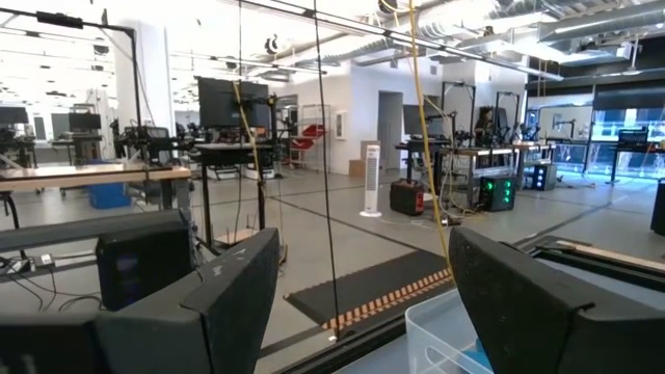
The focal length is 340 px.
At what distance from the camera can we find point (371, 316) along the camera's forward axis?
198.5 centimetres

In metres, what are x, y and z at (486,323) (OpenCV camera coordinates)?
(0.039, 0.035, 0.087)

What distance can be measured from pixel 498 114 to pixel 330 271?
361.1cm

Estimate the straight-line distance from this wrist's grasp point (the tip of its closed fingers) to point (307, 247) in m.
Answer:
3.042

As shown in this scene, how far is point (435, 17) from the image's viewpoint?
13.860 ft

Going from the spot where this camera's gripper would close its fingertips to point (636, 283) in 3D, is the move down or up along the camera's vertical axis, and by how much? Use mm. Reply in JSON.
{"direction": "down", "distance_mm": 146}

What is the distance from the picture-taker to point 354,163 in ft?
19.719

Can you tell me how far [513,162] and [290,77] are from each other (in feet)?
12.094

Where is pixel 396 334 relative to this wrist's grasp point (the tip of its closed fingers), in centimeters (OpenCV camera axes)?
(6.9, 16.7, 32.5)

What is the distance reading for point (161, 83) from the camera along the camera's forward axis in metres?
2.869

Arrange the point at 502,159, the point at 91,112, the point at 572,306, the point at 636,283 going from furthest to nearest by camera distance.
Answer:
the point at 502,159 > the point at 91,112 > the point at 636,283 > the point at 572,306

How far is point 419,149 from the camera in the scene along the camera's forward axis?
14.262 ft

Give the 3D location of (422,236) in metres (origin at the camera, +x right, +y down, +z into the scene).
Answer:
(0.872, 0.461, 3.373)

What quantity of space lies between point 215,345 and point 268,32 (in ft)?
18.449

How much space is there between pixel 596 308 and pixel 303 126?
5.691m

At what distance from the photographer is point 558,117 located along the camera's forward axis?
16.705 feet

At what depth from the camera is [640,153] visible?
4804mm

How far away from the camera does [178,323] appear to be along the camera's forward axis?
0.050m

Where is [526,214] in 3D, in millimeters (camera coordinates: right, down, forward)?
(2233, 283, 3911)

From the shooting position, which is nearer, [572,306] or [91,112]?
[572,306]

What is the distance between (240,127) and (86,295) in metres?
1.553

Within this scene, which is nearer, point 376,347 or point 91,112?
point 376,347

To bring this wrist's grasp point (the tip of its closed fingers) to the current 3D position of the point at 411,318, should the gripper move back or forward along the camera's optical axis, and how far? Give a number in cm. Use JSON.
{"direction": "forward", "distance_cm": 25.0}

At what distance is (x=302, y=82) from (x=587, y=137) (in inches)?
174.97

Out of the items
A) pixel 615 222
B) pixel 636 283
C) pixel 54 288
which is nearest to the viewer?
pixel 636 283

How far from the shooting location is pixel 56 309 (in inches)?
77.91

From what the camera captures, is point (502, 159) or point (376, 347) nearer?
point (376, 347)
